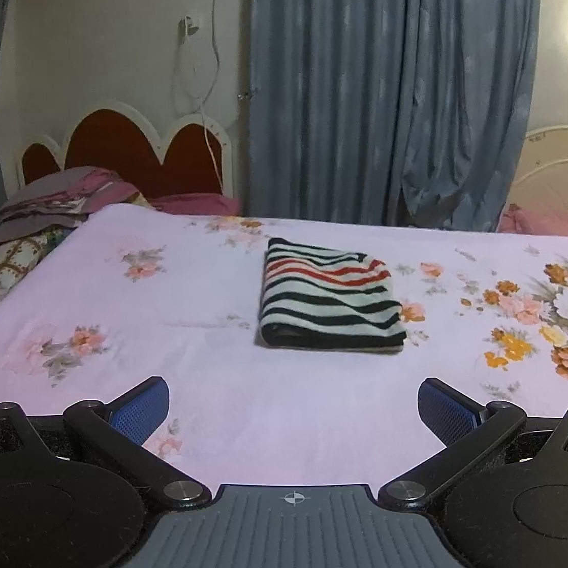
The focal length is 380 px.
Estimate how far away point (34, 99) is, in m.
1.62
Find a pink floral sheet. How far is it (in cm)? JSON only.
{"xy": [143, 292], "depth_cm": 65.9}
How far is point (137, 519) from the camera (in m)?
0.05
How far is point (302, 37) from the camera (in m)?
1.52
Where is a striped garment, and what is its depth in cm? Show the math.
Location: (324, 298)
Endpoints: (263, 291), (394, 299)
Size in pixels = √((394 − 263)² + (299 − 291)²) = 131 px
Physical size ≈ 20.9 cm
Distance = focal length × physical size / size in pixels = 380 × 20.9 / 131 = 60.6 cm
